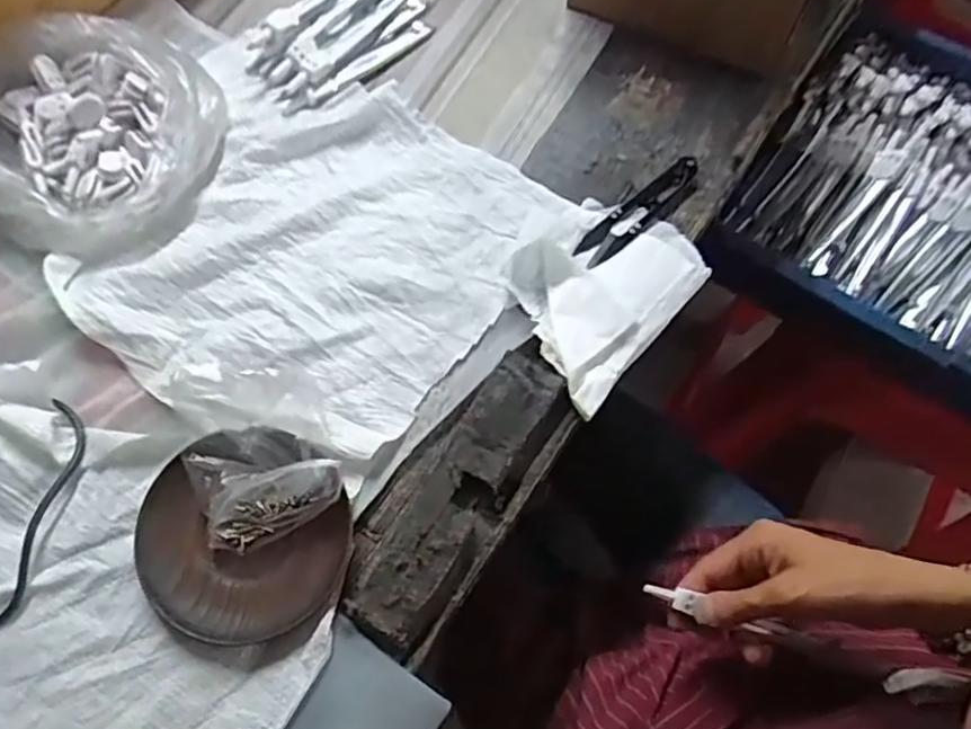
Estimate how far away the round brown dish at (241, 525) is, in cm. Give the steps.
Endpoints: (133, 537), (351, 537)
Real size ≈ 11.9 cm
Size in pixels = 351 - 133 = 218 px
Focal length ≈ 700 px
Depth = focal length × real size / size in pixels = 700 × 11.9 / 218 = 38.2 cm
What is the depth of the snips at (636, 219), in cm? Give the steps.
Endpoints: (576, 256), (698, 162)
Real size ≈ 10.1 cm
Size in pixels = √((698 - 576)² + (256 - 162)²) = 154 px
Depth = focal length × real size / size in pixels = 700 × 10.1 / 154 = 45.9 cm
